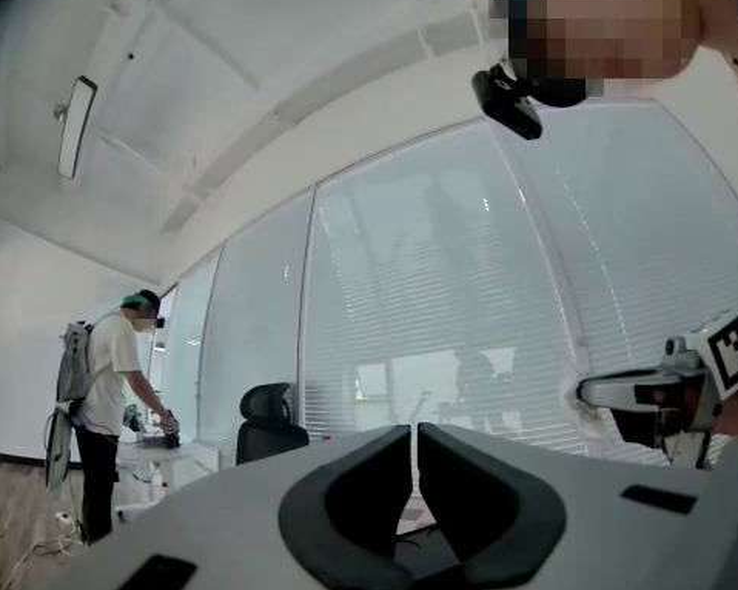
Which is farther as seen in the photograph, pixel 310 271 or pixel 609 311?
pixel 310 271

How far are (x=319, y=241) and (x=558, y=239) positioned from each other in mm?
1117

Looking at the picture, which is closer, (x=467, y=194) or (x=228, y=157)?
(x=467, y=194)

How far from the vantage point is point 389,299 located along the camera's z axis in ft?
3.044

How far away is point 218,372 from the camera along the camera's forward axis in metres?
1.412

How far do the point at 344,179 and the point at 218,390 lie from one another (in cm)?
154.5

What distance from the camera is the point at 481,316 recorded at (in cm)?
71.6

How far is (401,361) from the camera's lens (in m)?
0.817

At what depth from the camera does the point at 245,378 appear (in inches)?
48.44

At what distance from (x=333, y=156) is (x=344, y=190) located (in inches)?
16.78

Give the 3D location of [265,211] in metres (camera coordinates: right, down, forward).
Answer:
(-0.798, -0.637, 1.735)

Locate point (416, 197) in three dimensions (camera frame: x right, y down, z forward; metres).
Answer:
(0.211, -0.458, 1.038)

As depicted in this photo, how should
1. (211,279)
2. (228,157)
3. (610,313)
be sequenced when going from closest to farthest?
(610,313)
(211,279)
(228,157)

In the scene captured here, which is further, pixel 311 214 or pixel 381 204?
pixel 311 214

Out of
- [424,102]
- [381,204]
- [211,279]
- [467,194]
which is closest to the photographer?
[467,194]

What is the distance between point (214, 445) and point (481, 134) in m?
2.392

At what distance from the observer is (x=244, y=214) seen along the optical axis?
6.413 ft

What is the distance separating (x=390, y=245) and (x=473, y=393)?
2.263 feet

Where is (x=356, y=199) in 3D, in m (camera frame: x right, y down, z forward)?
(-0.076, -0.519, 1.243)

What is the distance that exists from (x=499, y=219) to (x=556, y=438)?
31.43 inches

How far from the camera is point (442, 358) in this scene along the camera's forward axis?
2.431ft

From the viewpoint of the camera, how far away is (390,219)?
1.069 metres

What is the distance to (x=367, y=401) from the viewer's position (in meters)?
0.836
